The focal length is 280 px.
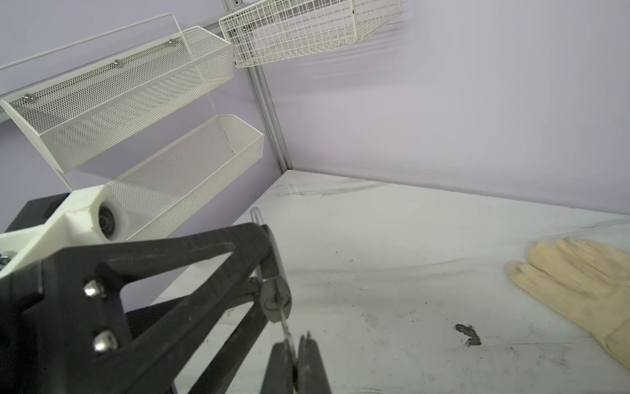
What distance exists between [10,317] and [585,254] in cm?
56.2

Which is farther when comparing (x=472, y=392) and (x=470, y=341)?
(x=470, y=341)

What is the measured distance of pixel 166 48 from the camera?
1.746 ft

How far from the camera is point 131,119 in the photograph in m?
0.400

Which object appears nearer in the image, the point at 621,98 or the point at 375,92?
the point at 621,98

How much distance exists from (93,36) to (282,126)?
46.1cm

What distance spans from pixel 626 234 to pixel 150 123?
717 mm

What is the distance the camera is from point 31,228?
13.0cm

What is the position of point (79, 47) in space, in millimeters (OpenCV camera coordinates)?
(-387, -229, 431)

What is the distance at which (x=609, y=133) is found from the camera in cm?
43.7

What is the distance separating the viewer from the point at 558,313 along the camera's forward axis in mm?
377

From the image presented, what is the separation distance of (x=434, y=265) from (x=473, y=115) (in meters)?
0.255

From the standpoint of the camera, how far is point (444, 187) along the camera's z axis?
630mm

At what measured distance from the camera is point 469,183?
0.594 meters

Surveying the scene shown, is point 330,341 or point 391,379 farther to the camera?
point 330,341

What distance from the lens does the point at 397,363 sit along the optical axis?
0.373 m

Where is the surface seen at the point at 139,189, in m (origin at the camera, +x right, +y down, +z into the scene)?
(-0.340, -0.014, 0.524)
